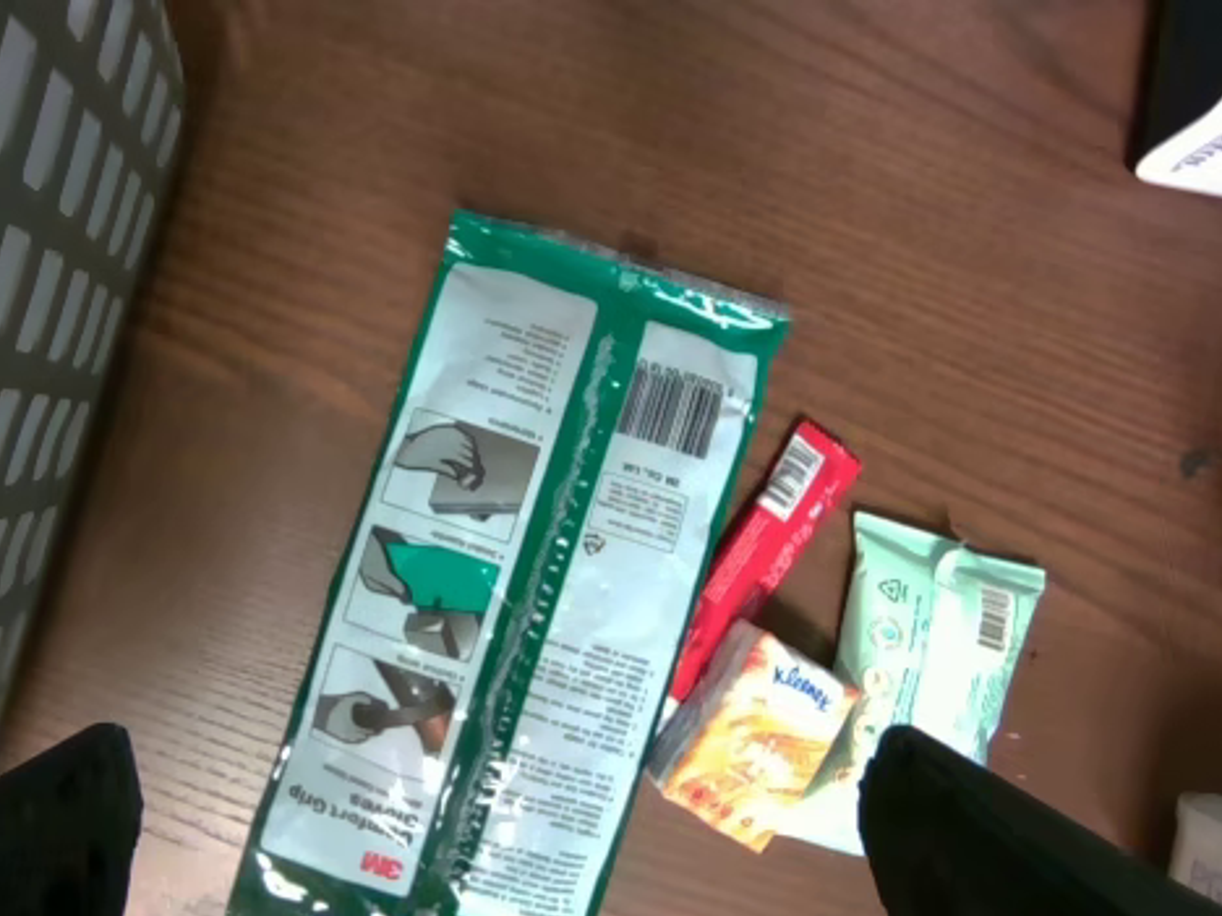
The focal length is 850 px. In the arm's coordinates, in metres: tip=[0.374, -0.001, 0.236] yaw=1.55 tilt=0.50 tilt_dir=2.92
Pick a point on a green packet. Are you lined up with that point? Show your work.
Green packet: at (580, 392)
Going straight down, the gripper lands at: (428, 579)
Offset right in the picture ≈ 0.058 m
Offset up in the picture ≈ 0.072 m
Picture right, in the arm's axes = (cos(yaw), sin(yaw)) = (cos(1.55), sin(1.55)) = (0.021, 1.000)
Picture up, in the arm's axes = (-sin(yaw), cos(yaw)) = (-1.000, 0.021)
Move = offset right · picture right + offset up · picture up = 0.058 · (0.021, 1.000) + 0.072 · (-1.000, 0.021) = (-0.071, 0.060) m
Goal = tip + move = (0.374, -0.001) + (-0.071, 0.060) = (0.303, 0.059) m
Distance to move = √((-0.071)² + 0.060²) = 0.093 m
Lined up (within 0.02 m)? 0.093 ≥ 0.02, so no
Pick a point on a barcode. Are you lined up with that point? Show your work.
Barcode: at (674, 403)
Going straight down, the gripper lands at: (428, 579)
Offset right in the picture ≈ 0.094 m
Offset up in the picture ≈ 0.069 m
Picture right, in the arm's axes = (cos(yaw), sin(yaw)) = (cos(1.55), sin(1.55)) = (0.021, 1.000)
Picture up, in the arm's axes = (-sin(yaw), cos(yaw)) = (-1.000, 0.021)
Move = offset right · picture right + offset up · picture up = 0.094 · (0.021, 1.000) + 0.069 · (-1.000, 0.021) = (-0.067, 0.095) m
Goal = tip + move = (0.374, -0.001) + (-0.067, 0.095) = (0.307, 0.094) m
Distance to move = √((-0.067)² + 0.095²) = 0.116 m
Lined up (within 0.02 m)? 0.116 ≥ 0.02, so no
